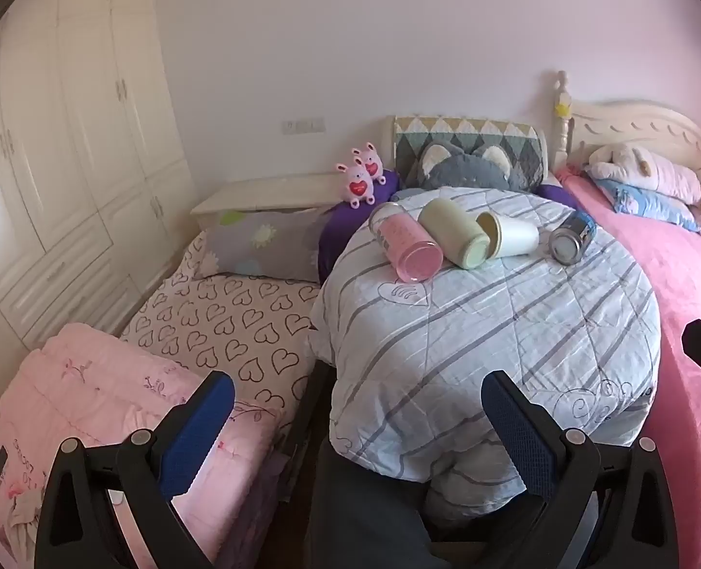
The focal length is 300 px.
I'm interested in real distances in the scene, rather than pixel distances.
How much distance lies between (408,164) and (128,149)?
62.47 inches

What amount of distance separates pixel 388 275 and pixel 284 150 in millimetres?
1440

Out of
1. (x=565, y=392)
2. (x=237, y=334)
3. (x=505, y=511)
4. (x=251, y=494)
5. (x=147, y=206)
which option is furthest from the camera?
(x=147, y=206)

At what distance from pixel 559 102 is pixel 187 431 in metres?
1.56

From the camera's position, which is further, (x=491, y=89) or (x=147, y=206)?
(x=147, y=206)

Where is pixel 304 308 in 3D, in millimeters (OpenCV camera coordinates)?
(-159, 83, 1025)

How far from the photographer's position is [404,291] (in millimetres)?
388

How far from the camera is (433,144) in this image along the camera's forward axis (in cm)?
110.2

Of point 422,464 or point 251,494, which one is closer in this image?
point 422,464

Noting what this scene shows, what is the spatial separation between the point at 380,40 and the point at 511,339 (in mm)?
1420

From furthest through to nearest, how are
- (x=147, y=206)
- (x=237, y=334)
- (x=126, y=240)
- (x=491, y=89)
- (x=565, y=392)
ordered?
(x=147, y=206) → (x=126, y=240) → (x=491, y=89) → (x=237, y=334) → (x=565, y=392)

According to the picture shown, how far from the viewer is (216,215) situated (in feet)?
4.85

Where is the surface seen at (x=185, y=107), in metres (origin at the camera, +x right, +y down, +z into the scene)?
(-1.088, -1.166, 1.494)

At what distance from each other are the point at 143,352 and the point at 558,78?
1.93 meters

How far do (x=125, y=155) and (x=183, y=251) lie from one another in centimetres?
82.4

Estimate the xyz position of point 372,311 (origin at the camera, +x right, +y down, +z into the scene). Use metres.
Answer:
(0.027, 0.034, 0.372)

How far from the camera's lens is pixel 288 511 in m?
0.71

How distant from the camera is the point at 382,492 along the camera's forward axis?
36.3cm

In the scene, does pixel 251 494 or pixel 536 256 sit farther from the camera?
pixel 251 494

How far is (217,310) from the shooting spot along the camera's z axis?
3.538 feet

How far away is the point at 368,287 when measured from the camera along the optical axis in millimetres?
406

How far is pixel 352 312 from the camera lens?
0.39 metres

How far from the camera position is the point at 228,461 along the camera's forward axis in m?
0.48
